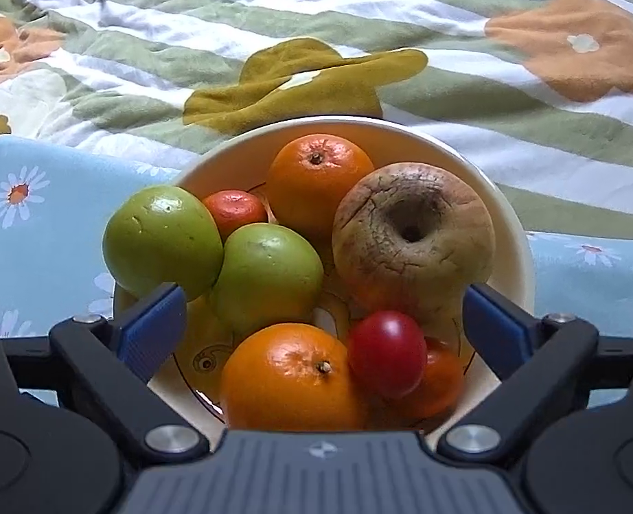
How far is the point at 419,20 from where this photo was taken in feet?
2.21

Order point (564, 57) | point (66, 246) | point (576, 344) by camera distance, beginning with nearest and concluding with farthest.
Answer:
point (576, 344)
point (66, 246)
point (564, 57)

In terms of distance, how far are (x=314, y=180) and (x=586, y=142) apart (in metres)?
0.43

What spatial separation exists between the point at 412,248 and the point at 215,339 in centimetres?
11.1

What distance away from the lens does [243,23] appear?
725mm

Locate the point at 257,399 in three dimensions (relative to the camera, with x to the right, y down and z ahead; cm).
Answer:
(-2.2, 5.4, 18.7)

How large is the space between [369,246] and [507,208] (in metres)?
0.08

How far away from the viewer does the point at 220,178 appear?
0.28 metres

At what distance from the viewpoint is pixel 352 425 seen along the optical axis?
7.46 inches

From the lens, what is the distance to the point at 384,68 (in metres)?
0.59

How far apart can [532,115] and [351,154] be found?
0.40 meters

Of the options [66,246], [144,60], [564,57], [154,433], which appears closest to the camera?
[154,433]

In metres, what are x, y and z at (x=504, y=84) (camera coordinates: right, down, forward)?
(0.227, -0.200, 0.557)

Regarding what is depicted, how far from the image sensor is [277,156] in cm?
26.7

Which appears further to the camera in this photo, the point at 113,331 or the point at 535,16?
the point at 535,16

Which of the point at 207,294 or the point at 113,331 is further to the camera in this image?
the point at 207,294

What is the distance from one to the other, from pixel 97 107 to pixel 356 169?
0.53 m

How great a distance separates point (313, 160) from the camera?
0.821ft

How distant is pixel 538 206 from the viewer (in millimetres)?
491

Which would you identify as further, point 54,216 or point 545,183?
point 545,183

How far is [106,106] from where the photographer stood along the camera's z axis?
0.64 metres

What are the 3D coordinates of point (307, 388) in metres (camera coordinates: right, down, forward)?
(-0.003, 0.049, 0.184)

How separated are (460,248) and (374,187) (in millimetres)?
45
